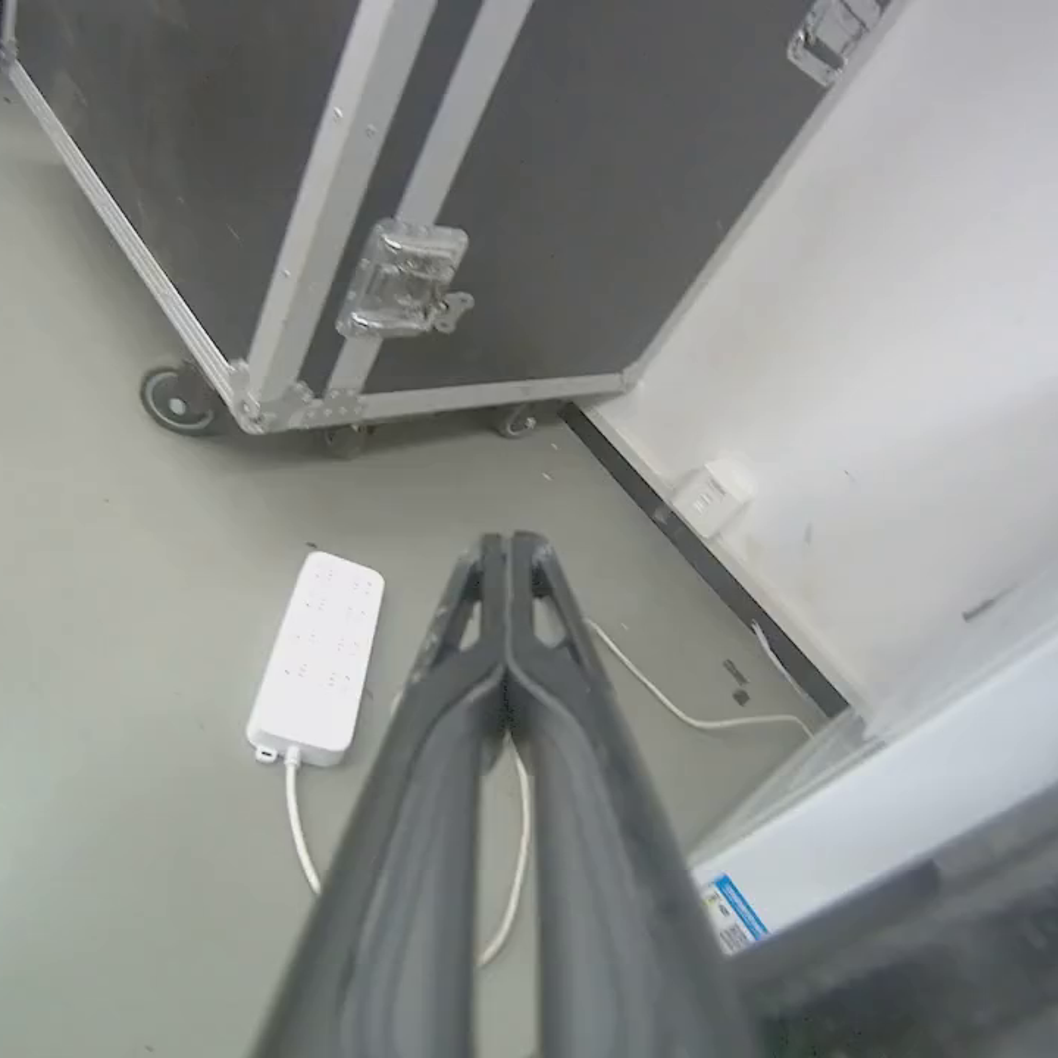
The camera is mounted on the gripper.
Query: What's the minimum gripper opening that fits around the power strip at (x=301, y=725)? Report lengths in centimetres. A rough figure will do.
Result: 10cm
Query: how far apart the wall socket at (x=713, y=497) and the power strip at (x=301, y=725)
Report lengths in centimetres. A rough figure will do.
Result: 75cm
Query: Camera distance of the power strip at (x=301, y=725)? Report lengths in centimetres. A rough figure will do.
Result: 67cm
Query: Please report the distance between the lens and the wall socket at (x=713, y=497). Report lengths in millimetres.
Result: 1163mm
